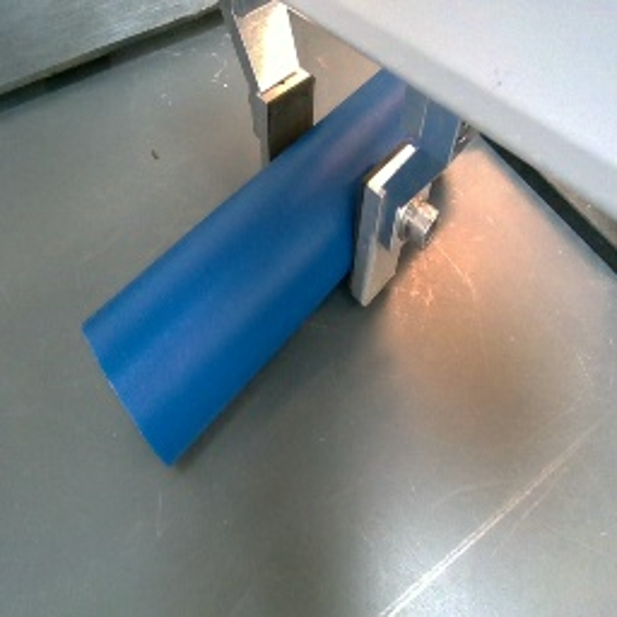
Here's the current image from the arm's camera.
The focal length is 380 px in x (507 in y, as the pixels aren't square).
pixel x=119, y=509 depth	11.6 cm
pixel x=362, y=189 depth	13.0 cm
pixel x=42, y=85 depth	21.7 cm
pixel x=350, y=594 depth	10.4 cm
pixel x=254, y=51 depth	13.8 cm
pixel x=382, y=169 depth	12.5 cm
